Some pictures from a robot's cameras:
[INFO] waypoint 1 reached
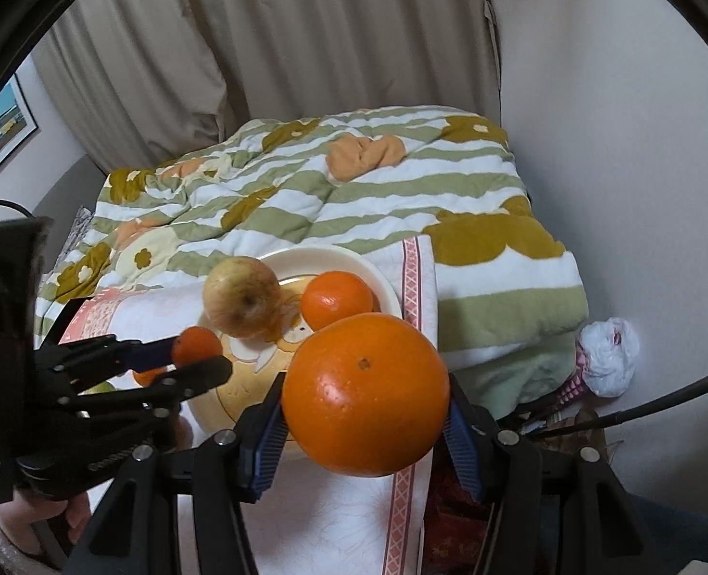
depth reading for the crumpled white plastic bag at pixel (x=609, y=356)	39.5 cm.
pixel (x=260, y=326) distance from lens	24.3 cm.
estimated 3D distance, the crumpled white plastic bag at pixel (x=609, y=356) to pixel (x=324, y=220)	67.7 cm.
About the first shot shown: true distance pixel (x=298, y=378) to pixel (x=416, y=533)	14.8 cm.
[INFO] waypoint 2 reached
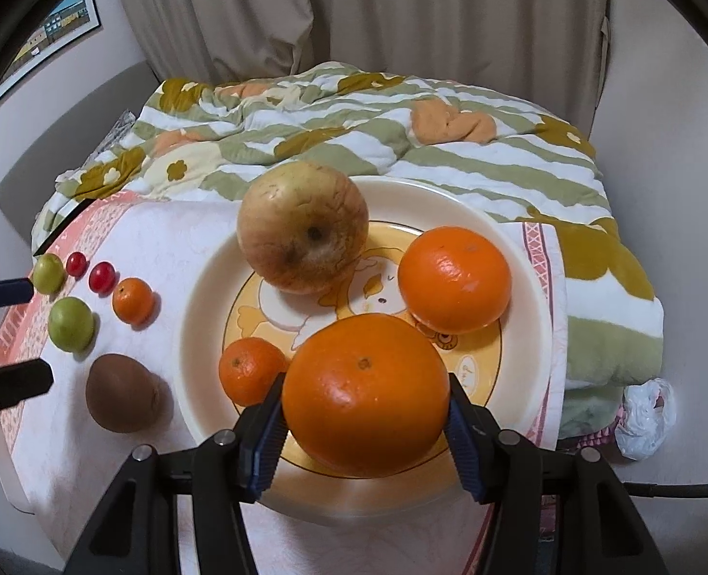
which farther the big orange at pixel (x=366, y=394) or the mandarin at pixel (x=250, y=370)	The mandarin.
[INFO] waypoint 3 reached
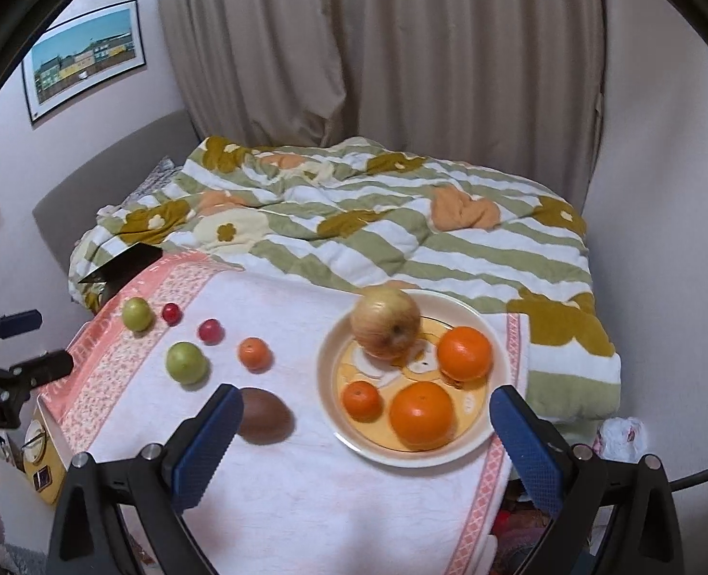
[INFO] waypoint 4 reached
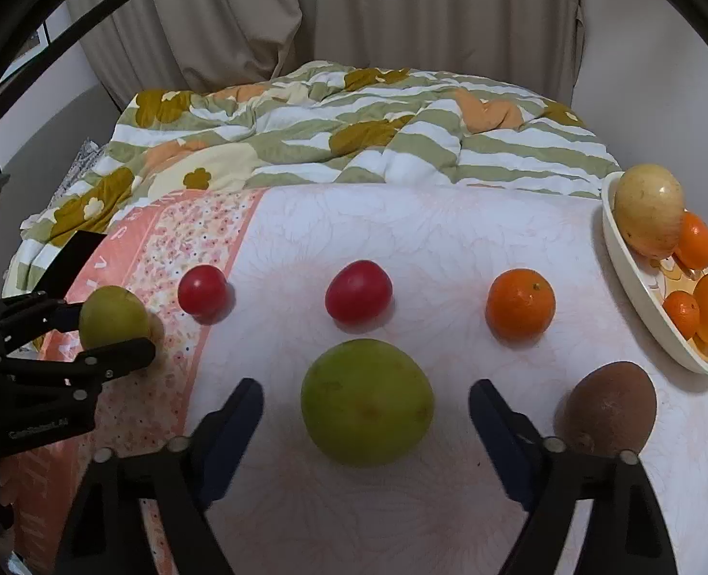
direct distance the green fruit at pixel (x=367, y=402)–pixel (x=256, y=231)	15.7 cm.
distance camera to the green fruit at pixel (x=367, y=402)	8.9 cm.
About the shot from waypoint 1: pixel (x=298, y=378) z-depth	9.0 cm.
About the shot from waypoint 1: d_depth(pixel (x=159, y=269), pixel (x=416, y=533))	57.7 cm.
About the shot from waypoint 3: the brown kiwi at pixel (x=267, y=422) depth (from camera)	24.9 cm.
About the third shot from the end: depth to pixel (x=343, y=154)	52.6 cm.
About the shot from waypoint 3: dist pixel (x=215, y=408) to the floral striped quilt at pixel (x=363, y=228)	68.6 cm.
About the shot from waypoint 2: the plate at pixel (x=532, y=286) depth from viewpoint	13.5 cm.
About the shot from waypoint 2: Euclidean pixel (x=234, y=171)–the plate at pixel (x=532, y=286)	68.1 cm.
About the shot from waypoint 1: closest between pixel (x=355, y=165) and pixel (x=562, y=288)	Pixel (x=562, y=288).
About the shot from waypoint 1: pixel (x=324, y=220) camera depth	67.0 cm.
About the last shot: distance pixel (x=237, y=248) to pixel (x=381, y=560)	20.7 cm.
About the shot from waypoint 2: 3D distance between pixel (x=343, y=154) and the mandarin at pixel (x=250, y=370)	49.7 cm.
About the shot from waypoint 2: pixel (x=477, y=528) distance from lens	9.7 cm.
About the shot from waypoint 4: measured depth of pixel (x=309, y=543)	9.6 cm.
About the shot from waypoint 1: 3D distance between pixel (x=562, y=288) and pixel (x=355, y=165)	59.0 cm.
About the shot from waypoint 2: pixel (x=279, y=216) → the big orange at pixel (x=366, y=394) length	9.0 cm.
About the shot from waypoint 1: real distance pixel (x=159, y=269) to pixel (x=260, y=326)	67.6 cm.
